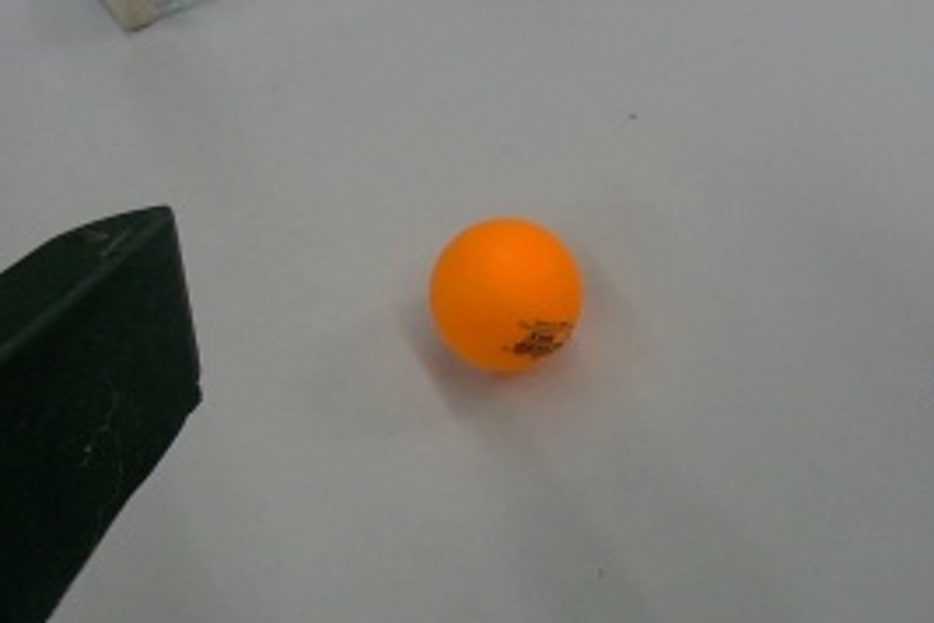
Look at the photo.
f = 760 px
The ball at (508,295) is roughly 3.9 centimetres across.
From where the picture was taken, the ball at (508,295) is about 18.6 centimetres away.
